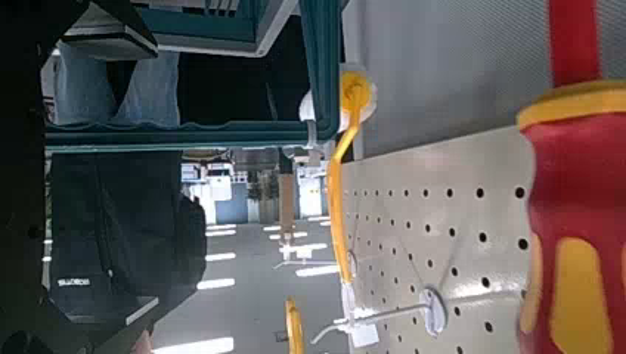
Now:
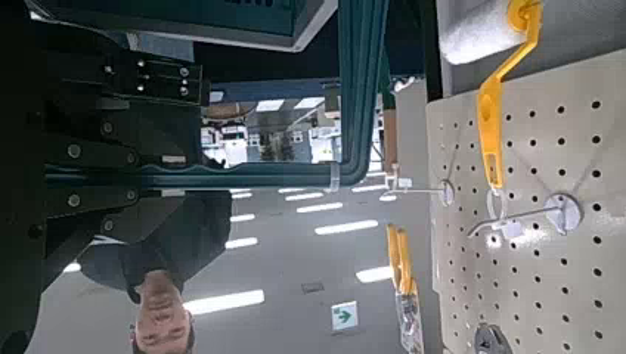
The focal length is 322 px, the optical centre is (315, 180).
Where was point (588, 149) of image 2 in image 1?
[447, 242]
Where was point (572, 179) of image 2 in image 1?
[437, 273]
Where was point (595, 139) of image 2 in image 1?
[451, 231]
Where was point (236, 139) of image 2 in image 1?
[222, 176]
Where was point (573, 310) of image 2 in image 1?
out of view
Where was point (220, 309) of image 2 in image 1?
out of view
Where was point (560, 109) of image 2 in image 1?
[425, 193]
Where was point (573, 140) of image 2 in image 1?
[436, 229]
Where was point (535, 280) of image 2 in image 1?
out of view
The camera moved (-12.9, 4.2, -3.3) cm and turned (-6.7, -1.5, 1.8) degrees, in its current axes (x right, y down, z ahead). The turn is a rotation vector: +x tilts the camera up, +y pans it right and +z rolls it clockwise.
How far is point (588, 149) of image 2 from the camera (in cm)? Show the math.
Same point in image 1: (447, 242)
Lens distortion: small
With the camera's turn undone = (447, 242) rotated by (6.7, 1.5, -1.8) degrees = (456, 200)
Shift in x = 456 - 588 = -132 px
Pixels from centre = 456 - 315 = 141 px
Depth = (focal length * move right - pixels from centre * move ahead) / shift = (322 * (-12.9) - 141 * (-3.3)) / (-132) = (-4153.8 - (-465.3)) / (-132) = -3688.5 / (-132) = 27.9 cm
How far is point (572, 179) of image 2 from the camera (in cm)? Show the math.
Same point in image 1: (437, 273)
Lens distortion: small
With the camera's turn undone = (437, 273) rotated by (6.7, 1.5, -1.8) degrees = (446, 230)
Shift in x = 446 - 572 = -126 px
Pixels from centre = 446 - 315 = 131 px
Depth = (focal length * move right - pixels from centre * move ahead) / shift = (322 * (-12.9) - 131 * (-3.3)) / (-126) = (-4153.8 - (-432.3)) / (-126) = -3721.5 / (-126) = 29.5 cm
